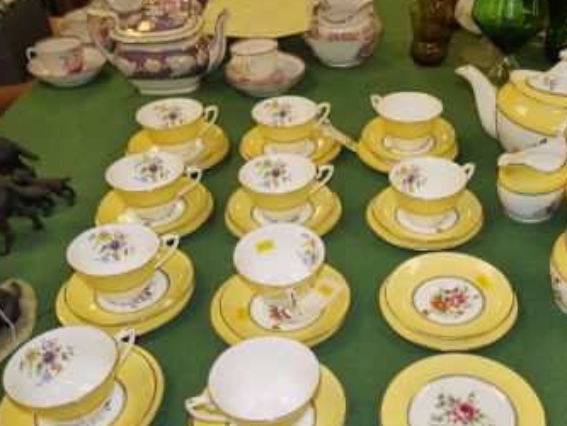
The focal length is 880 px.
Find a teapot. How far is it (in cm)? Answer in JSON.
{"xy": [562, 101], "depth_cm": 100.5}
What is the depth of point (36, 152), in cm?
118.4
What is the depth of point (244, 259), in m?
0.921
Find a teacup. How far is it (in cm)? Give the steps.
Position in the image: (259, 385)
Edge pixels: (189, 413), (319, 363)
Apparent size = sqrt((319 - 189)^2 + (413 - 363)^2) = 139 px
Actual size ≈ 12.8 cm
Depth = focal length * actual size / apparent size = 880 * 12.8 / 139 = 81.0 cm
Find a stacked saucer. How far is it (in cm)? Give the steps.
Position in the image: (448, 302)
Edge pixels: (380, 295), (518, 309)
Apparent size = sqrt((518 - 380)^2 + (309 - 295)^2) = 139 px
Actual size ≈ 14.4 cm
Depth = focal length * actual size / apparent size = 880 * 14.4 / 139 = 91.2 cm
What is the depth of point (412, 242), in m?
0.987
